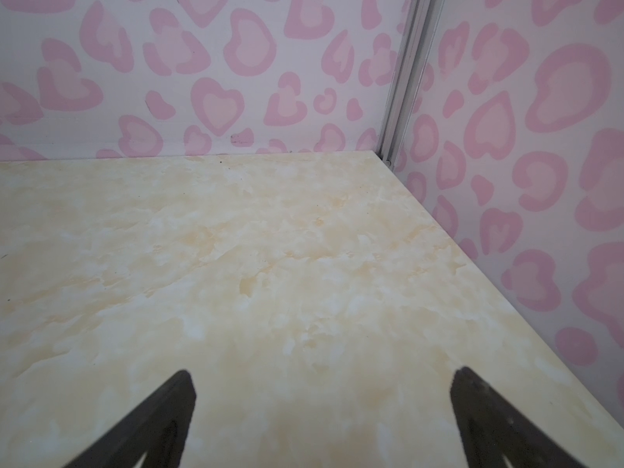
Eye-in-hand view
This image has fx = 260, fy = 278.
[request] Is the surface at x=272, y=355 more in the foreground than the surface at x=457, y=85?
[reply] Yes.
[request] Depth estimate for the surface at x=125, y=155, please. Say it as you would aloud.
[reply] Four hundred three millimetres.
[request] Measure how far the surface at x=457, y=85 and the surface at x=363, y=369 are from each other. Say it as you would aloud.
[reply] Three hundred seventy millimetres.
